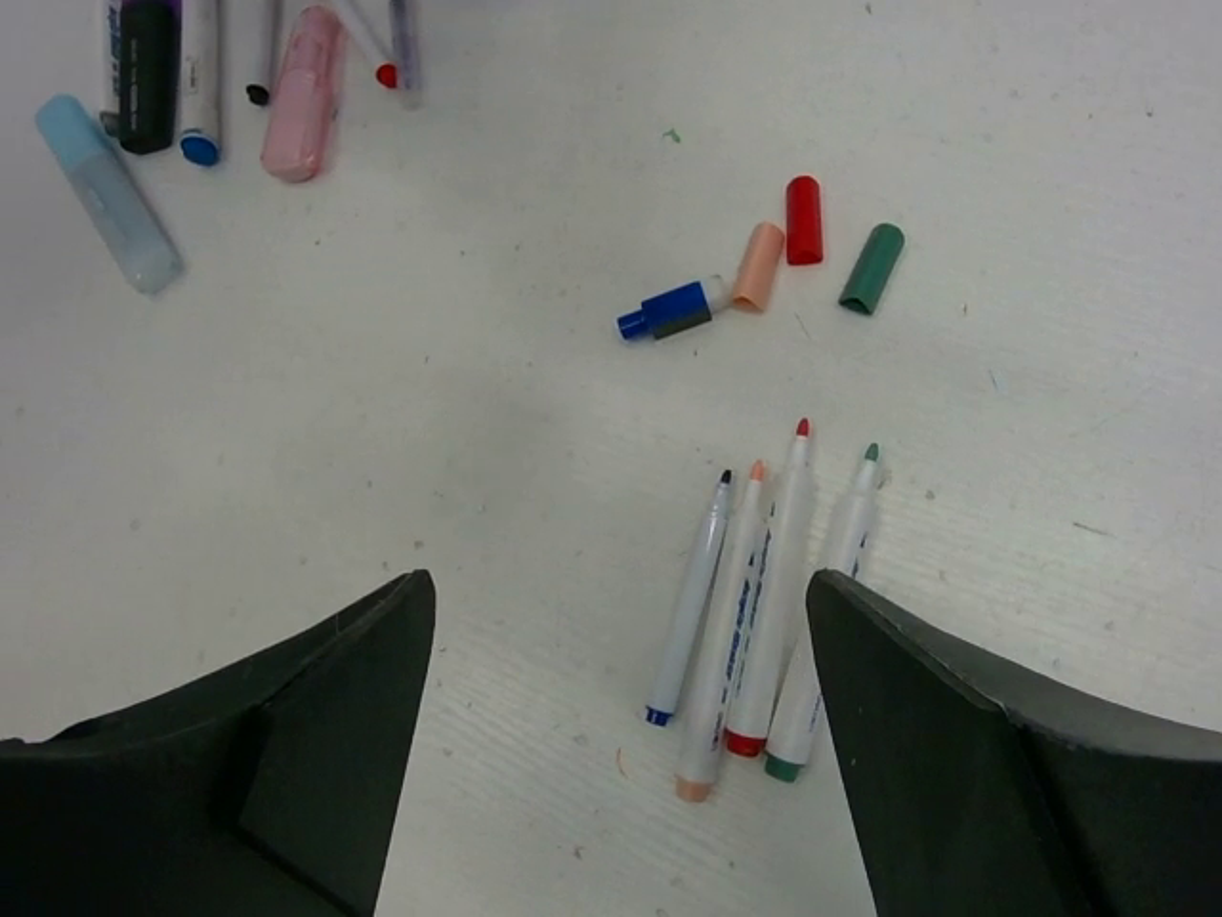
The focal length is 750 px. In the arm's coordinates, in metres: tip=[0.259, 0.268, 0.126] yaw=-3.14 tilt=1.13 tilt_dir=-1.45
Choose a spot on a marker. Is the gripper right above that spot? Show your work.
Marker: pixel (701, 562)
Going straight down, the gripper lands at: (703, 597)
Gap right in the image ≈ 0.000 m
Gap up in the image ≈ 0.012 m
Image right, in the arm's axes = (cos(yaw), sin(yaw)) = (cos(-3.14), sin(-3.14)) = (-1.000, -0.002)
Image up, in the arm's axes = (-sin(yaw), cos(yaw)) = (0.002, -1.000)
Move = gap right × image right + gap up × image up = 0.000 × (-1.000, -0.002) + 0.012 × (0.002, -1.000) = (0.000, -0.012) m
Goal = tip + move = (0.259, 0.268) + (0.000, -0.012) = (0.259, 0.256) m
Distance to move = √(0.000² + (-0.012)²) = 0.012 m
Lined up (within 0.02 m)? 0.012 < 0.02, so yes
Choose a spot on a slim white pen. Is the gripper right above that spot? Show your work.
Slim white pen: pixel (783, 581)
Going straight down, the gripper lands at: (703, 597)
Gap right in the image ≈ 0.027 m
Gap up in the image ≈ 0.005 m
Image right, in the arm's axes = (cos(yaw), sin(yaw)) = (cos(-3.14), sin(-3.14)) = (-1.000, -0.002)
Image up, in the arm's axes = (-sin(yaw), cos(yaw)) = (0.002, -1.000)
Move = gap right × image right + gap up × image up = 0.027 × (-1.000, -0.002) + 0.005 × (0.002, -1.000) = (-0.027, -0.005) m
Goal = tip + move = (0.259, 0.268) + (-0.027, -0.005) = (0.232, 0.263) m
Distance to move = √((-0.027)² + (-0.005)²) = 0.027 m
Lined up (within 0.02 m)? 0.027 ≥ 0.02, so no
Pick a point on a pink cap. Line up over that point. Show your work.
Pink cap: pixel (308, 86)
Going straight down, the gripper lands at: (703, 597)
Gap right in the image ≈ -0.169 m
Gap up in the image ≈ 0.226 m
Image right, in the arm's axes = (cos(yaw), sin(yaw)) = (cos(-3.14), sin(-3.14)) = (-1.000, -0.002)
Image up, in the arm's axes = (-sin(yaw), cos(yaw)) = (0.002, -1.000)
Move = gap right × image right + gap up × image up = -0.169 × (-1.000, -0.002) + 0.226 × (0.002, -1.000) = (0.169, -0.226) m
Goal = tip + move = (0.259, 0.268) + (0.169, -0.226) = (0.428, 0.042) m
Distance to move = √(0.169² + (-0.226)²) = 0.282 m
Lined up to begin with (within 0.02 m)? 0.282 ≥ 0.02, so no
